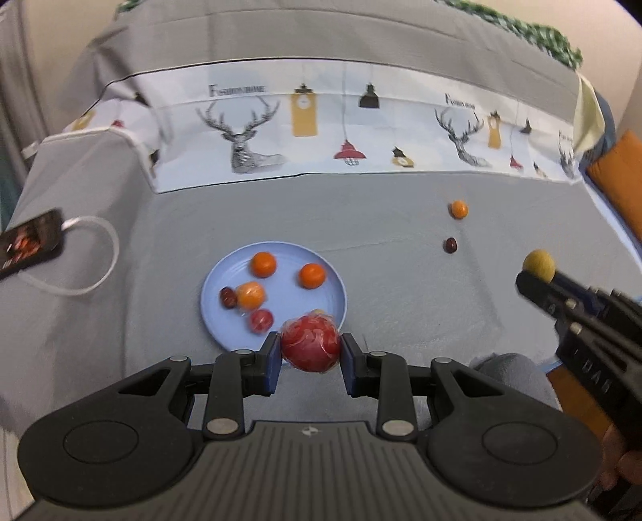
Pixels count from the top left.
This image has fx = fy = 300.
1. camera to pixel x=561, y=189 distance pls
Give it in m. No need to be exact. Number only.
0.77
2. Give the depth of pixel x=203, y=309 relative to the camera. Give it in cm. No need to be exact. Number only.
37
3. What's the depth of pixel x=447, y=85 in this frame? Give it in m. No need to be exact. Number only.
0.66
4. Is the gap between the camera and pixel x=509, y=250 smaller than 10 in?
no
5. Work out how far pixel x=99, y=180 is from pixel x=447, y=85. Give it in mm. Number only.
848
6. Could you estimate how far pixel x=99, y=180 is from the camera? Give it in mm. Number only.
346
